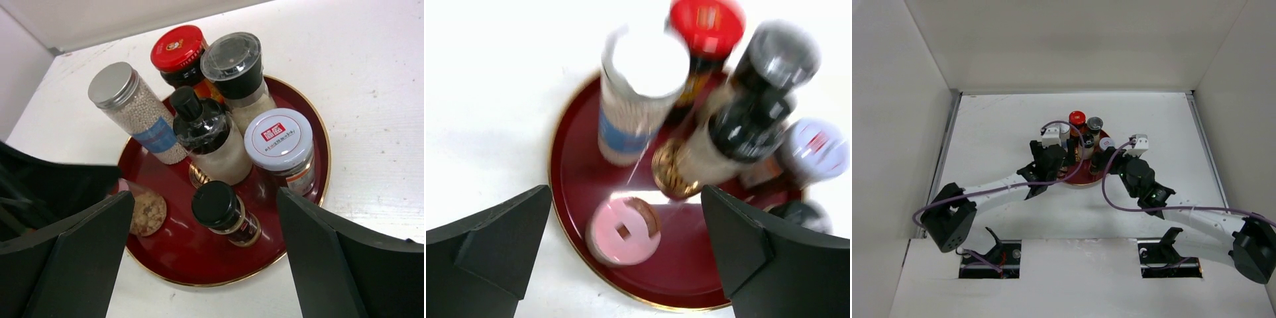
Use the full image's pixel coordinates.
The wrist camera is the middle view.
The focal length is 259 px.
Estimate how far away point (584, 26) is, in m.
0.365
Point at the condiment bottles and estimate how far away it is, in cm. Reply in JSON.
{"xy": [638, 99], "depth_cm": 17.2}
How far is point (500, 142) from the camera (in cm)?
29.3
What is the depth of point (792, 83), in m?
0.216
